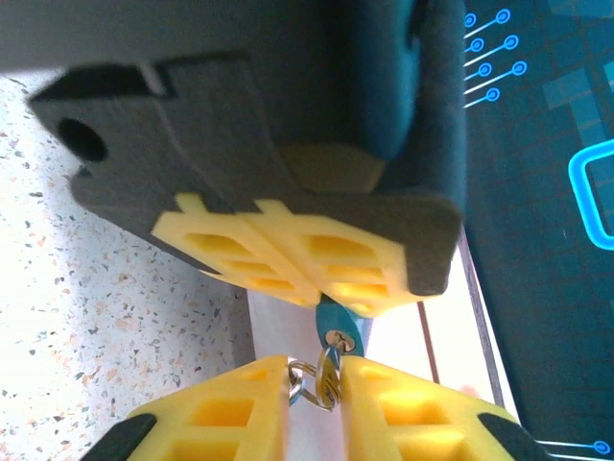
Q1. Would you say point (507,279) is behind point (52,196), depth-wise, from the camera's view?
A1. yes

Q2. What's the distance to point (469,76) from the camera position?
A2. approx. 0.535m

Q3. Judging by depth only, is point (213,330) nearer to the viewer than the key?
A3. no

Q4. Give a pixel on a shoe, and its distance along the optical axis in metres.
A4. no shoe visible

